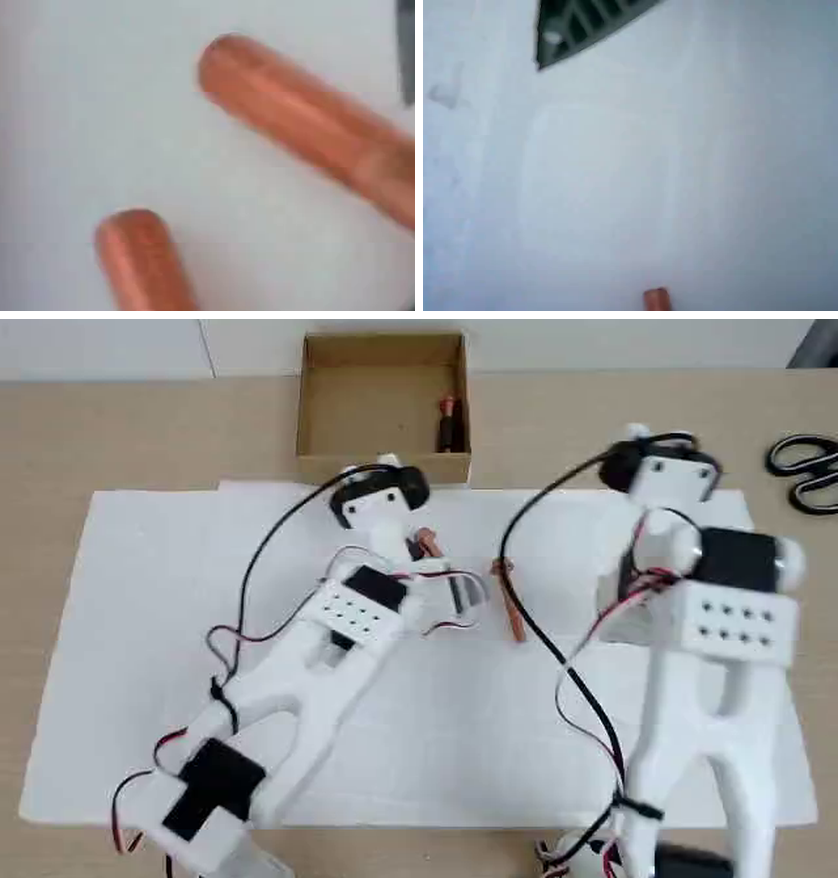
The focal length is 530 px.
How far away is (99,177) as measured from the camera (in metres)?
0.136

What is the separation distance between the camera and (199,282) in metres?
0.146

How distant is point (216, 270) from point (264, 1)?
2.82 inches

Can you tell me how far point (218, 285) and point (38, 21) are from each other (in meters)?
0.082

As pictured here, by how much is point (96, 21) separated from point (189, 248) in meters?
0.062

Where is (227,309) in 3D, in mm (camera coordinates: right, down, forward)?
(6, 43, 149)

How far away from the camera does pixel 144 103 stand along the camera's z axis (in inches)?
5.34

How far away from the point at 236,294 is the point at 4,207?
0.216 feet

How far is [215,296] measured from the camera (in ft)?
0.483

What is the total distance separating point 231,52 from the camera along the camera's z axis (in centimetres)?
13.4

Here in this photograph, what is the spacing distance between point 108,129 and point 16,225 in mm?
33

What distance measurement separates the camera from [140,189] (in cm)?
13.8

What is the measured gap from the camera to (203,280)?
14.6 centimetres

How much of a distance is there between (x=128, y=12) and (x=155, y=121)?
0.027 metres

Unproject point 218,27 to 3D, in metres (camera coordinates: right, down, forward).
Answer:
(0.003, -0.032, 0.137)

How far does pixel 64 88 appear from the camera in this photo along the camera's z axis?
0.131m

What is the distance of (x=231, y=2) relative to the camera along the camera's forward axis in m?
0.137

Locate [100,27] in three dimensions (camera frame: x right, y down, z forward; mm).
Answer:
(-25, -30, 131)
